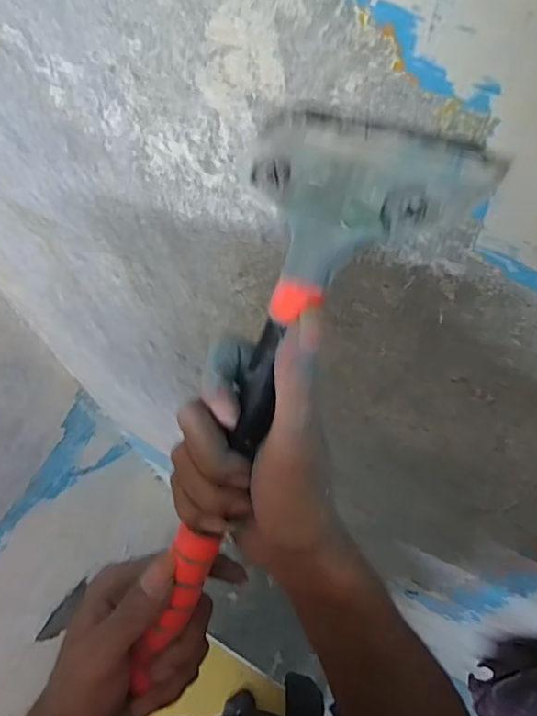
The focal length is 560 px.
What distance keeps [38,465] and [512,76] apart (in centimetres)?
105.7

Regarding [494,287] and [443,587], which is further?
[443,587]

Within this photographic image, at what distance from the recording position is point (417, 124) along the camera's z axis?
21.5 centimetres

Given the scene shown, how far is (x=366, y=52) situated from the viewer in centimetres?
20.3

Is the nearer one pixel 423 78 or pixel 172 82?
pixel 423 78

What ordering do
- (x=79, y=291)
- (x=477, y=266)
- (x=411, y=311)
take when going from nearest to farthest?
(x=477, y=266) → (x=411, y=311) → (x=79, y=291)

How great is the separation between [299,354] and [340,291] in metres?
0.11

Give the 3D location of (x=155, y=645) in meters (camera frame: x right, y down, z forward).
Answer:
(-0.061, 0.155, 0.301)

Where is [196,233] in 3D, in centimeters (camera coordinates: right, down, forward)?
(-4.8, -8.4, 37.8)

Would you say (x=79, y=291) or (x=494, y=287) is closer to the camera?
(x=494, y=287)

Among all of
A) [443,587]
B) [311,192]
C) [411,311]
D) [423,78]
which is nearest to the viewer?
[423,78]

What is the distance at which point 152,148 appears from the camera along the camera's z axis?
0.33 metres

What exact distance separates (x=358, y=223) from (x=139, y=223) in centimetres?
23.2

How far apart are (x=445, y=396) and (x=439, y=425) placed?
0.171 feet

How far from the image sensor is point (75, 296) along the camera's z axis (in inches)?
25.24

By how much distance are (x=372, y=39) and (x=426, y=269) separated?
0.381 feet

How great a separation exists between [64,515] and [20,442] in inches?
13.29

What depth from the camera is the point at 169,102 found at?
0.936ft

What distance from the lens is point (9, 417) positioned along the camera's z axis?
931 mm

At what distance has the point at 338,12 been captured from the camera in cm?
19.7

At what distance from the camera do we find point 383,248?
0.29 m

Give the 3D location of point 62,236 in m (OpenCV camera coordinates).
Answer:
(-0.188, -0.111, 0.518)

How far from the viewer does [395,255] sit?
0.29 m
